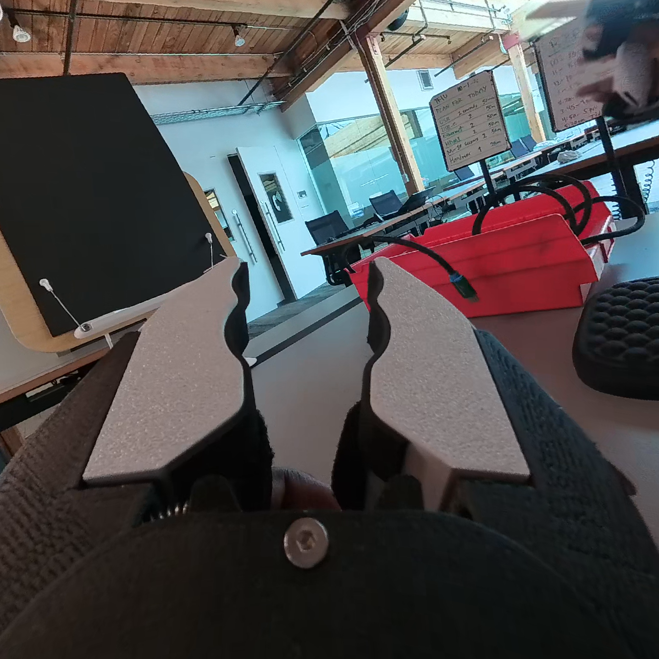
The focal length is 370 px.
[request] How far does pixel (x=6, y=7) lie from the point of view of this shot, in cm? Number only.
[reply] 254.2
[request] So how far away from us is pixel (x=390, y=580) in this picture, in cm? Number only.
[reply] 5.0
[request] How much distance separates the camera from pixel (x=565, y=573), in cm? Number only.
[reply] 5.6
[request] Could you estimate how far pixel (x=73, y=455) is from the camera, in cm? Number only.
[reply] 6.5
